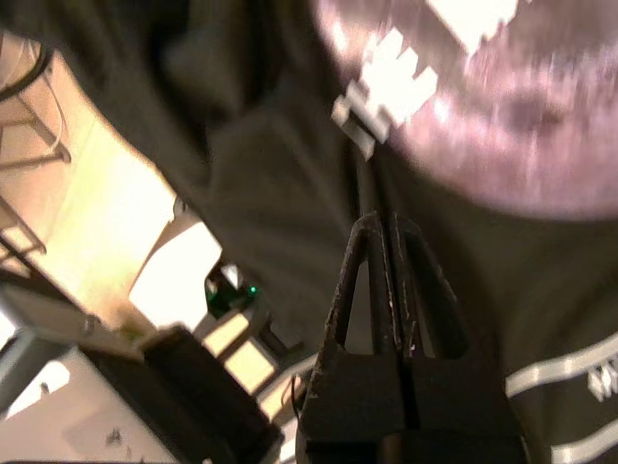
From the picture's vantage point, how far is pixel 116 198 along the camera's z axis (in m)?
1.285

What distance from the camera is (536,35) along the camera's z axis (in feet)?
0.301

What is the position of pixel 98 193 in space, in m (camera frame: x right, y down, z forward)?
(-0.626, -0.117, 1.293)

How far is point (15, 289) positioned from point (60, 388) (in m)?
0.087

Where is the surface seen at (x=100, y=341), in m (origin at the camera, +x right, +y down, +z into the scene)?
(-0.169, 0.089, 0.350)

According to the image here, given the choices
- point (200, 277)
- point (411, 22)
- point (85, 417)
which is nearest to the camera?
point (411, 22)

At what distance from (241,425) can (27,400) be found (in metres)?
0.180

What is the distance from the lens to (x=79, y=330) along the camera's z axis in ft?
1.124

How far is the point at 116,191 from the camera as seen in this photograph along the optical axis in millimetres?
1281

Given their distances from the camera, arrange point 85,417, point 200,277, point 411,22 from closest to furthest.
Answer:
point 411,22 < point 85,417 < point 200,277

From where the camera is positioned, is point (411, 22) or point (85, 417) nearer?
point (411, 22)

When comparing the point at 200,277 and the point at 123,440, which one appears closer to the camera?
the point at 123,440

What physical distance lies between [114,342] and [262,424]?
17.3cm

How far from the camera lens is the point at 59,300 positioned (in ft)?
1.149

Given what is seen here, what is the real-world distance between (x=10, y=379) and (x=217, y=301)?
46.9 centimetres

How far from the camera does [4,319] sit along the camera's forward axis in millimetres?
313

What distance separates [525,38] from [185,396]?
15.10 inches

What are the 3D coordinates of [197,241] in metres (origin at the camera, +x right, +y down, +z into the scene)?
(-0.198, 0.018, 0.761)

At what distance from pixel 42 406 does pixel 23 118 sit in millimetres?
1294

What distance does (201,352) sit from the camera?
44.1cm

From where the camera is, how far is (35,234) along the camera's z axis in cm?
144.9

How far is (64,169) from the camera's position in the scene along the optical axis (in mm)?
1304
